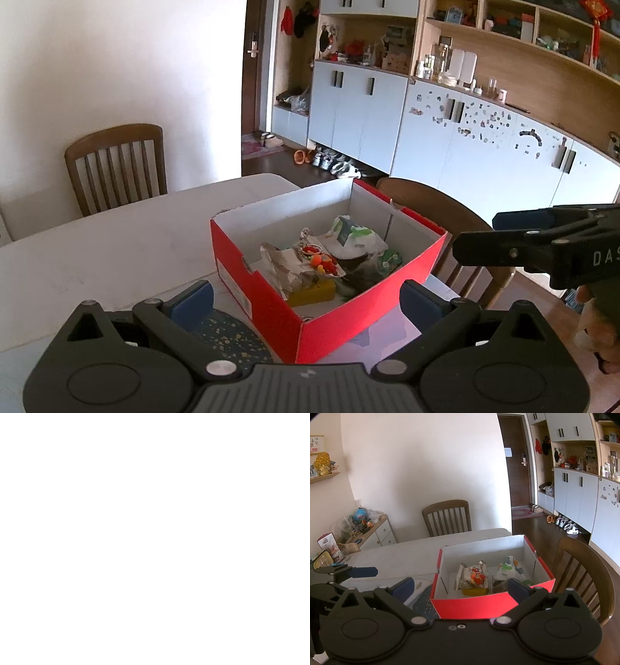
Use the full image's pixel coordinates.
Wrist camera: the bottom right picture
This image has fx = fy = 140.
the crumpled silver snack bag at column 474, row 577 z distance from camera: 0.358 m.
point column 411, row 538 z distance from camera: 1.503 m.
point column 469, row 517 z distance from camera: 1.329 m.
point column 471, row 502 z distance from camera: 1.348 m.
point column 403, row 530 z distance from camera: 1.448 m.
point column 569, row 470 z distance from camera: 1.451 m.
